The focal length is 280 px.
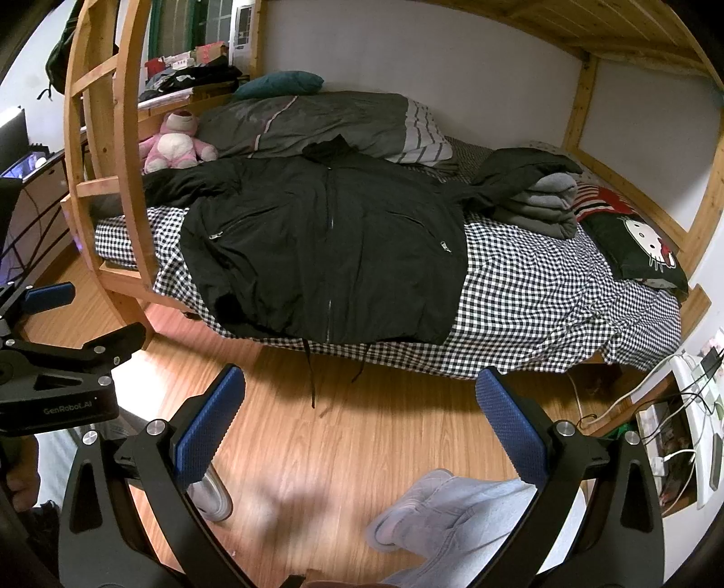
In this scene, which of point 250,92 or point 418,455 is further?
point 250,92

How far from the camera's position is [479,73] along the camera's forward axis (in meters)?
1.124

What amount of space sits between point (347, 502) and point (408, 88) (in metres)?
1.976

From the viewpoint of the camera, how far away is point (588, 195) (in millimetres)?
800

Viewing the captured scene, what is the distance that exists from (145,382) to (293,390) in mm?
666

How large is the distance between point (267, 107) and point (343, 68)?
61.3 cm

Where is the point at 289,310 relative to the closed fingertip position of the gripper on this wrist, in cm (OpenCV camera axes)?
(-15.7, -0.1, 44.2)

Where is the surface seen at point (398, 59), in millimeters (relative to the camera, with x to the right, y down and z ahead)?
(200, -1339, 1172)

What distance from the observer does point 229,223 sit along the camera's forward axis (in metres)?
0.581

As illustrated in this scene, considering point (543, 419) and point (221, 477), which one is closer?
point (543, 419)

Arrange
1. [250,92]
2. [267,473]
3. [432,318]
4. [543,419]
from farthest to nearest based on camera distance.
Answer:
[250,92], [267,473], [432,318], [543,419]

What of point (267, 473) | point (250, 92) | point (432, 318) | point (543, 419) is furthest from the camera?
point (250, 92)

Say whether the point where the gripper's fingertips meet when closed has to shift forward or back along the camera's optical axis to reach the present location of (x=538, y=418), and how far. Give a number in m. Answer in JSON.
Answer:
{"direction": "back", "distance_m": 0.054}

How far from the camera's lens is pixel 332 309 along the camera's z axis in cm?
55.2

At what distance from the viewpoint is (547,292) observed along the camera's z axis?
1.938 feet

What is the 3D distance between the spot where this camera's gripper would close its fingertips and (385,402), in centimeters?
91.7

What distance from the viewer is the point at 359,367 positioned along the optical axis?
3.479ft

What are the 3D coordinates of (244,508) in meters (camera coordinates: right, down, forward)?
(-0.386, 0.692, 0.638)

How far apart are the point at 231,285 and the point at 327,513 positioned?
0.738 m

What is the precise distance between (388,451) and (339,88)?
6.128ft

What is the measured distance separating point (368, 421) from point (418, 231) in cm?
67.1

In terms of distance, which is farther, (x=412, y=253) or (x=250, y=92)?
(x=250, y=92)

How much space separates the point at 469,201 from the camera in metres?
0.683

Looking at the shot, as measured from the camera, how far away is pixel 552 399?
92.7cm

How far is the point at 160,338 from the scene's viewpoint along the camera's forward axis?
1024mm

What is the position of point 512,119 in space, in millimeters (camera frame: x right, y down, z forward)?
(901, -1053, 1268)

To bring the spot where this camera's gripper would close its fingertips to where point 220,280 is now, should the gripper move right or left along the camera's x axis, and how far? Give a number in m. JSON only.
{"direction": "left", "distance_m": 0.308}
